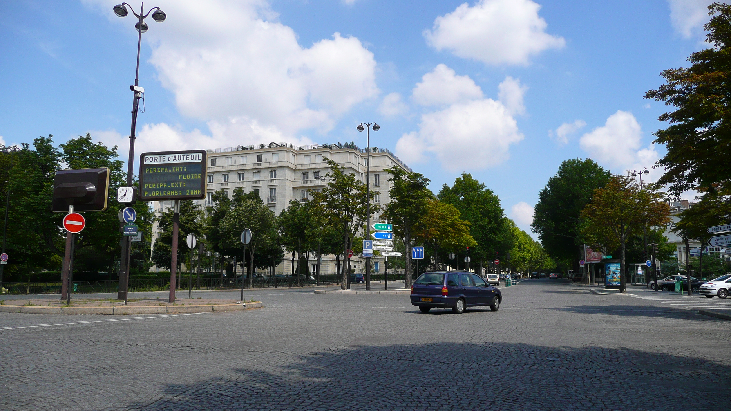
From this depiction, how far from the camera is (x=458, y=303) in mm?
16750

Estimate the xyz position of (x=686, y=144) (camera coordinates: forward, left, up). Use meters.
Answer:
(16.45, -10.51, 2.00)

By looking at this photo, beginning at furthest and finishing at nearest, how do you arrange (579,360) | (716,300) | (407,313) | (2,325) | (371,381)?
(716,300) > (407,313) > (2,325) > (579,360) > (371,381)

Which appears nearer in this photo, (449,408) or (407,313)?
(449,408)

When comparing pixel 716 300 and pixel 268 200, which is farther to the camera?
pixel 268 200

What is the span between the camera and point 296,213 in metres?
52.4

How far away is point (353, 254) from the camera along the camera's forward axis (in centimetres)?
6575

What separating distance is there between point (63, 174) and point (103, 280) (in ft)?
70.4

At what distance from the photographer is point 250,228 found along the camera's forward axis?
4656 cm

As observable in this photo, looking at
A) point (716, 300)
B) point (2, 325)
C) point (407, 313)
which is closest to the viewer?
point (2, 325)

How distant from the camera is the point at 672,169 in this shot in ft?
59.0

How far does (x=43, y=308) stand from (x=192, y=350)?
985 centimetres

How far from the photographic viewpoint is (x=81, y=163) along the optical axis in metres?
35.8

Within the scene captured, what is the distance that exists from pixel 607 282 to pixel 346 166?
45260 mm

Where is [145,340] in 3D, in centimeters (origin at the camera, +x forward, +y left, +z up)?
(909, 397, -244)

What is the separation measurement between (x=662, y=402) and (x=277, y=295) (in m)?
26.4

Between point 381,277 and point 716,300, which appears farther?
point 381,277

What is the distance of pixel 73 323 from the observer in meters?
11.9

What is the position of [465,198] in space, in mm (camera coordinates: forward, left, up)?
(68062, -13520, 937)

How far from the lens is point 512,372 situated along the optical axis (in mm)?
6551

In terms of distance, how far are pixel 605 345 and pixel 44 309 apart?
15099mm

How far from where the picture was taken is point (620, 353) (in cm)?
827

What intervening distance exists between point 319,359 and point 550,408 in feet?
11.4
